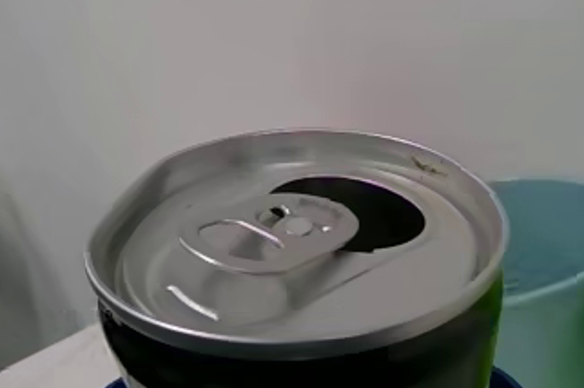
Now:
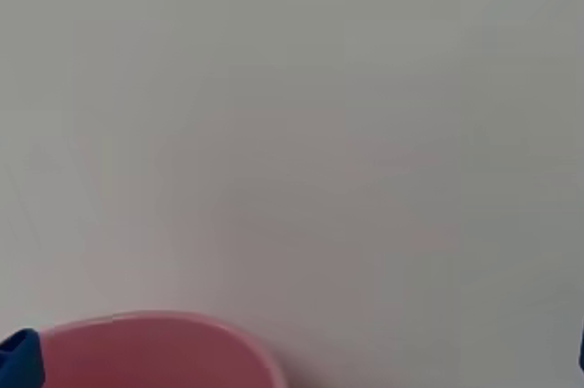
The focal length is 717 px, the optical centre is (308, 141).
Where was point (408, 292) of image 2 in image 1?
[471, 118]
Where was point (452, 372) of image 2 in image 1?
[498, 161]
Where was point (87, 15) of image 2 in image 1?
out of view
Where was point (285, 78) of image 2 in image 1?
[397, 9]
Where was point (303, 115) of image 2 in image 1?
[408, 27]
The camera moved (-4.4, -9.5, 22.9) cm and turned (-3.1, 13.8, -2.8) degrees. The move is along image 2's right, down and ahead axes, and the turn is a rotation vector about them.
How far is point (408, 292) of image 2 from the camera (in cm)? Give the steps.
Same point in image 1: (471, 118)
Lens distortion: small
Without the rotation = (471, 118) rotated by (3.1, -13.8, 2.8) degrees = (298, 84)
Parallax in y = 84 - 292 = -208 px
Pixels from centre = 84 - 141 = -57 px
Depth = (focal length * move down - pixels from centre * move ahead) / parallax = (717 * (-9.5) - (-57) * 22.9) / (-208) = (-6811.5 - (-1305.3)) / (-208) = -5506.2 / (-208) = 26.5 cm
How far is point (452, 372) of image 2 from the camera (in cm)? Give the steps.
Same point in image 1: (498, 161)
Lens distortion: small
Without the rotation = (498, 161) rotated by (3.1, -13.8, 2.8) degrees = (321, 127)
Parallax in y = 127 - 372 = -245 px
Pixels from centre = 127 - 141 = -14 px
Depth = (focal length * move down - pixels from centre * move ahead) / parallax = (717 * (-9.5) - (-14) * 22.9) / (-245) = (-6811.5 - (-320.6)) / (-245) = -6490.9 / (-245) = 26.5 cm
